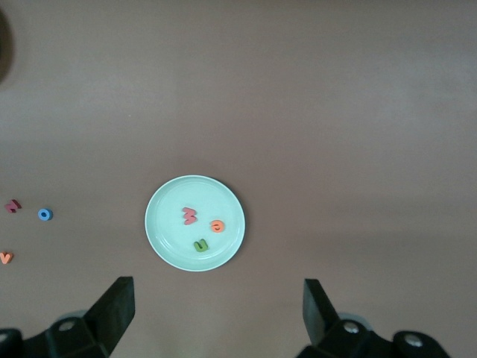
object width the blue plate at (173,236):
19.9 centimetres
